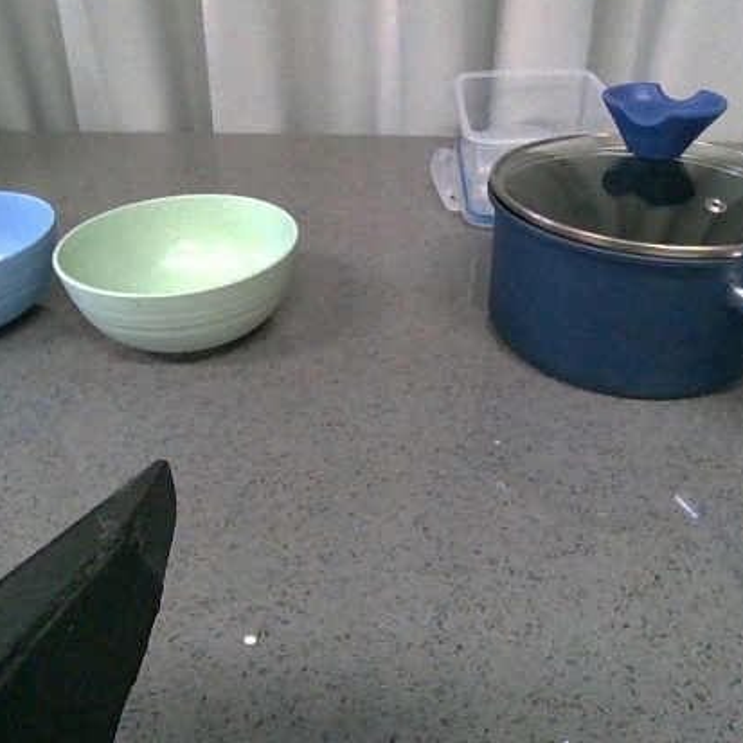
Lining my fingers up with the green bowl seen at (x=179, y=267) takes a sideways move of 14.9 centimetres left.
To bring the tool in line with the dark navy pot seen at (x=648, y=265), nudge it right.
In the gripper's forward direction, the gap from the tips to the green bowl measures 34.0 centimetres.
The estimated depth of the dark navy pot from the camera is 32.1 centimetres.
